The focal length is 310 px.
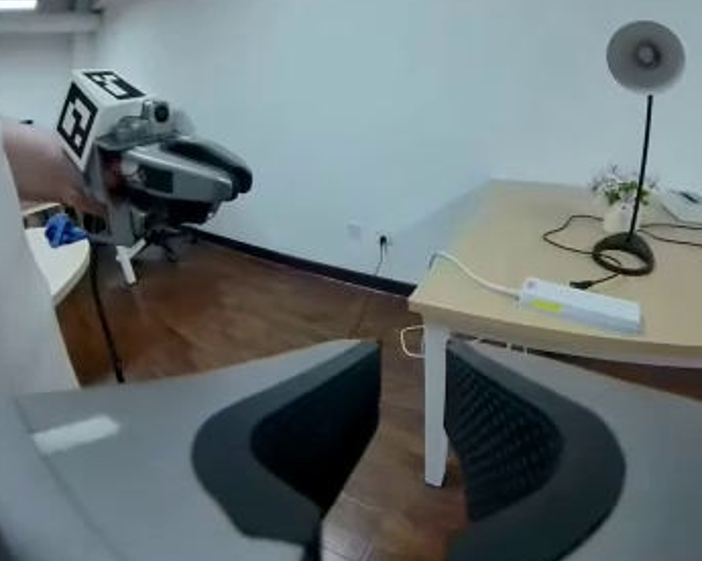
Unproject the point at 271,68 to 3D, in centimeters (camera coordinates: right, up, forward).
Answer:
(-52.3, 121.0, 153.6)

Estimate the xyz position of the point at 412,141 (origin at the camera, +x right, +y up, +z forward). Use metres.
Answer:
(0.277, 0.650, 1.322)

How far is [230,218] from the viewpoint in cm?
247.0

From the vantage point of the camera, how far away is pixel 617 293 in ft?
1.478

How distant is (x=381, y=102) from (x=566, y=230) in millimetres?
1054

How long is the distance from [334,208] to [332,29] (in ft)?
3.280

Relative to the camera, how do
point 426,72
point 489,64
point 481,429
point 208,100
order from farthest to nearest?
point 208,100 > point 426,72 > point 489,64 > point 481,429

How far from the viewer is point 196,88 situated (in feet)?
6.533

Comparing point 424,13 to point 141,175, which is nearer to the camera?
point 141,175

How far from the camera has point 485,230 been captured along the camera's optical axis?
2.453 feet

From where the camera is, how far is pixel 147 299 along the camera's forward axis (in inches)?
79.81

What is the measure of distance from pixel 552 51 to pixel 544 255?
0.894 metres

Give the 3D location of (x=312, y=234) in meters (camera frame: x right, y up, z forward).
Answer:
(-0.257, 0.292, 2.029)

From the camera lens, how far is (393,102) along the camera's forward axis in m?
1.267

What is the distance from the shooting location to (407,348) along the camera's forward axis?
151.0cm

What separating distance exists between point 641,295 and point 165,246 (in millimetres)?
2994

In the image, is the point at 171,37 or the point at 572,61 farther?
the point at 171,37

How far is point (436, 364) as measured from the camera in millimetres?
603

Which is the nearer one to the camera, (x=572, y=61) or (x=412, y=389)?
(x=572, y=61)

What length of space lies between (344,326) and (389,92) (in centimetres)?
122.6

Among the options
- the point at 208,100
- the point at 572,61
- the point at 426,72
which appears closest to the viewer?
the point at 572,61

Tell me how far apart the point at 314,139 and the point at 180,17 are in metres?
1.707

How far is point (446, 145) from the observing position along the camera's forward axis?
1.240 m
